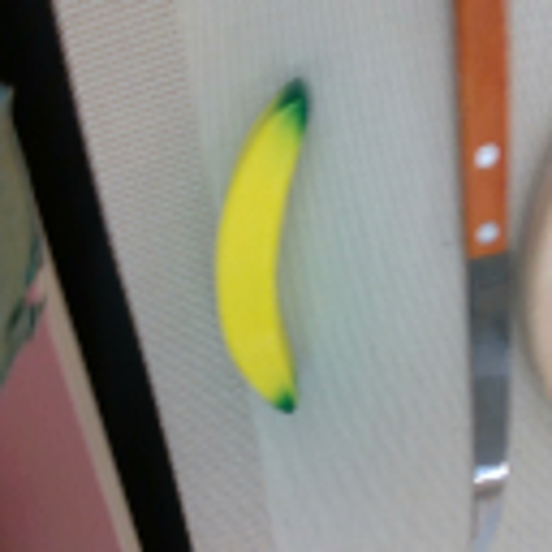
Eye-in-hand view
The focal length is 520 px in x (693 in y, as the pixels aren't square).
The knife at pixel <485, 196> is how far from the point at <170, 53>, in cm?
13.1
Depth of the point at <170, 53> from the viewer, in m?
0.199
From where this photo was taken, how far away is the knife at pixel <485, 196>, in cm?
21.4
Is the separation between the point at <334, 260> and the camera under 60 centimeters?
Yes
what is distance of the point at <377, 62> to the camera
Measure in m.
0.203
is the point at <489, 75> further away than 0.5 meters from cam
No
